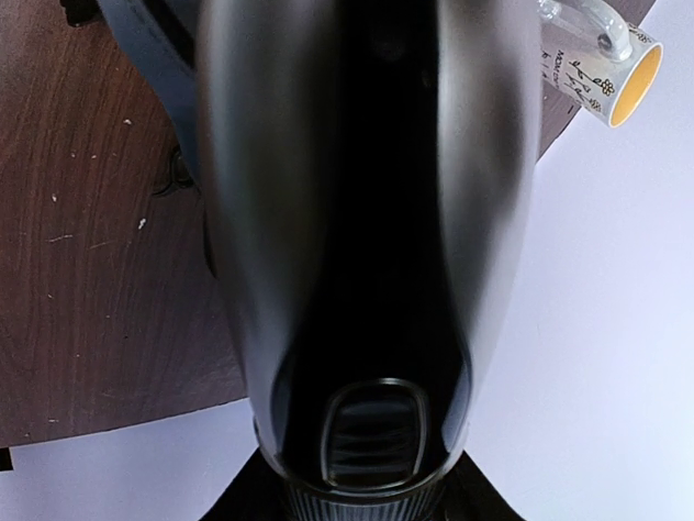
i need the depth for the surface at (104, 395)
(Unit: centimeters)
Approx. 34.1 cm
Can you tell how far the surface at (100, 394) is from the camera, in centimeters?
Approx. 33.5 cm
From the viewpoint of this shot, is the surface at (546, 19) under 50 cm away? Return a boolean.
True
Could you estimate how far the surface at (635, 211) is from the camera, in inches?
Approx. 17.5 in
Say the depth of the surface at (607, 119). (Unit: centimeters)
Approx. 22.4 cm
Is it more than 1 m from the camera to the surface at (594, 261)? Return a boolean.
False
